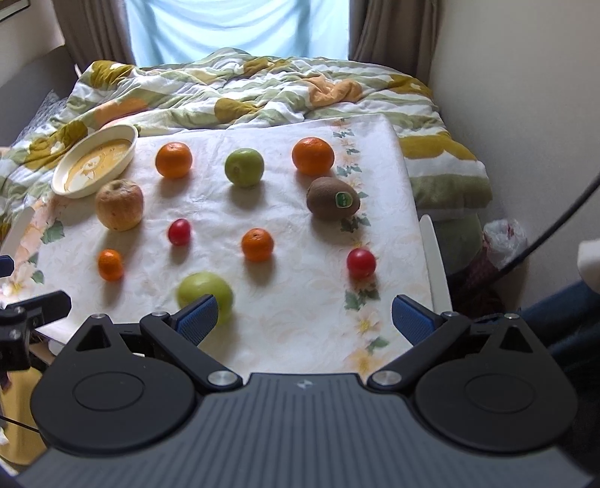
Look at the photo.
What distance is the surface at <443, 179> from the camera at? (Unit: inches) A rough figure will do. About 21in.
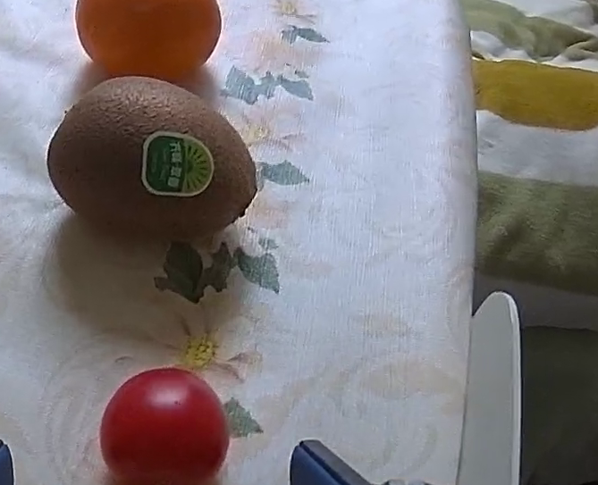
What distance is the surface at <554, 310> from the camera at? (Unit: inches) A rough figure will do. About 18in.
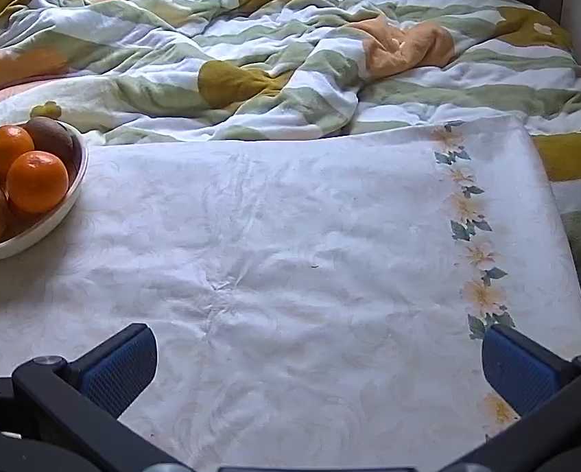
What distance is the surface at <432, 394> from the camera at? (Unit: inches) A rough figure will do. About 13in.
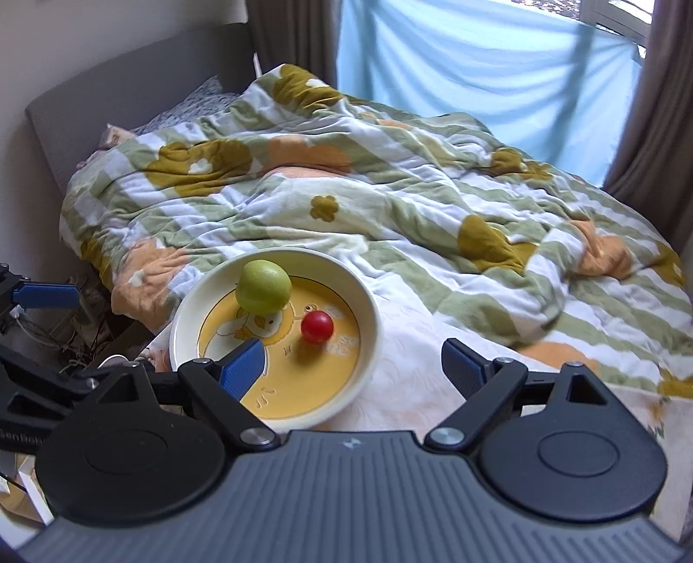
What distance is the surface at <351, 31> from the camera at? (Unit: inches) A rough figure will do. About 47in.
